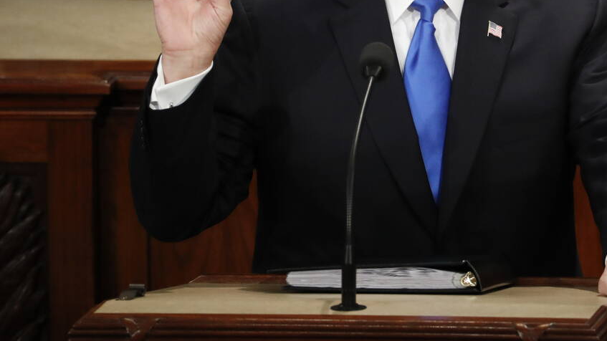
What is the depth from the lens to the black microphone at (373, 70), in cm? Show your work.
Opposite edges: (378, 42), (348, 312)
Actual size across the view ≈ 36.4 cm
Size in the image = √((378 − 348)² + (312 − 42)²) = 272 px
Focal length ≈ 10540 px
Distance from the camera = focal length × actual size ÷ size in the image = 10540 × 36.4 ÷ 272 = 1410.5 cm
